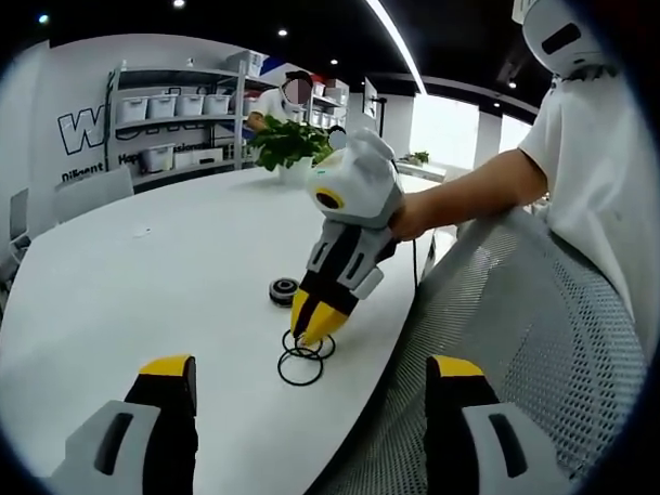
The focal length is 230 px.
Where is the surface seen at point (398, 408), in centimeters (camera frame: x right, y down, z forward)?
(6.5, 14.8, 16.7)

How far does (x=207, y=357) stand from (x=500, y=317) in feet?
0.967

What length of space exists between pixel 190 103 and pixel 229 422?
8.217ft

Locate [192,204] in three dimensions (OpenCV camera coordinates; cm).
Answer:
(-45.2, -14.8, 65.2)

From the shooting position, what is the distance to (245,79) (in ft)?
6.882

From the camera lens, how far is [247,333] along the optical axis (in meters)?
0.236

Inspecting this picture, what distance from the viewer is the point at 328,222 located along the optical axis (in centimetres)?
24.9

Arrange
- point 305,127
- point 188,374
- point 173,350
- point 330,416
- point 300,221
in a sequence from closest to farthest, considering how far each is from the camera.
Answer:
point 188,374 < point 330,416 < point 173,350 < point 300,221 < point 305,127

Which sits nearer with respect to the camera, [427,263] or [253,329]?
[253,329]

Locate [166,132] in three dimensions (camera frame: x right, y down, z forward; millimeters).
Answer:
(-1875, -1366, 1917)

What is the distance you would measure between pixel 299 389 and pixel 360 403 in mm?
58

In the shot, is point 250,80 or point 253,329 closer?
point 253,329

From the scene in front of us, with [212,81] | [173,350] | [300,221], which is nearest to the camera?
[173,350]

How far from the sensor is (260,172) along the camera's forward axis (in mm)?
1231

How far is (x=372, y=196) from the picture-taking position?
7.17 inches

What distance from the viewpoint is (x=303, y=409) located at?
0.532ft

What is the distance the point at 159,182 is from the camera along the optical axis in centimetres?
200.4

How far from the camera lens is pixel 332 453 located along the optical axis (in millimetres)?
126

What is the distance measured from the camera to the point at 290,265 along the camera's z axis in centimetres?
37.6

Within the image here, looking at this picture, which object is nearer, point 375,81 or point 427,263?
point 427,263

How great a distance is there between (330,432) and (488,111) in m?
6.535

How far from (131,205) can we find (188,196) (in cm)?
26.0

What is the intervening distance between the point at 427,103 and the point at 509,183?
6038 millimetres
